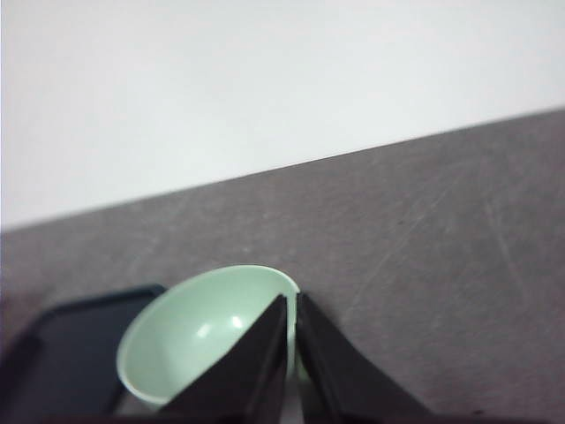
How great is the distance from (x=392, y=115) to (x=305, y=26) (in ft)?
0.690

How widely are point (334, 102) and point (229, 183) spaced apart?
0.761ft

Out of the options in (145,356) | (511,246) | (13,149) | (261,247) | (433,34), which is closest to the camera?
(145,356)

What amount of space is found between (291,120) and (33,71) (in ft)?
1.499

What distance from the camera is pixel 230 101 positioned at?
0.707 meters

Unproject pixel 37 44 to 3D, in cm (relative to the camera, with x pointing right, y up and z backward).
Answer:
(-43.0, 28.3, -68.0)

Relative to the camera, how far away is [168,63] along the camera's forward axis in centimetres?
68.5

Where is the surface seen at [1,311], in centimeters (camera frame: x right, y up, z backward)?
(-35.6, -12.3, -49.2)

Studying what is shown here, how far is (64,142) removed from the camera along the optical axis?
74.6 centimetres

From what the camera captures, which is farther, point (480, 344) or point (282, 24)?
point (282, 24)

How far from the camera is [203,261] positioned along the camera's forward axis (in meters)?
0.476

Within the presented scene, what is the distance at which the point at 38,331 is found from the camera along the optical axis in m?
0.424

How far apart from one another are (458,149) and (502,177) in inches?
4.68

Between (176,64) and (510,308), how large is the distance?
61.8 cm

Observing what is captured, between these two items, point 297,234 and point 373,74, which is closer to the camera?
point 297,234

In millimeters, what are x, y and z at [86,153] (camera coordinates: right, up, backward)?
(-381, 109, -754)

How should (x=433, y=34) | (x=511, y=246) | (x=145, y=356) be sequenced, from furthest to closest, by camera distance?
(x=433, y=34) → (x=511, y=246) → (x=145, y=356)

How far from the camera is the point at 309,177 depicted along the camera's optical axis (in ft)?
2.103

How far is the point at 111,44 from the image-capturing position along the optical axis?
676mm

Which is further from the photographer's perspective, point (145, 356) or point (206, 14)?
point (206, 14)

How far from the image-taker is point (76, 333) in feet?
1.325

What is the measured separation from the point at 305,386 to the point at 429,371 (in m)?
0.205

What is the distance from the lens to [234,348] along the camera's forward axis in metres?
0.091
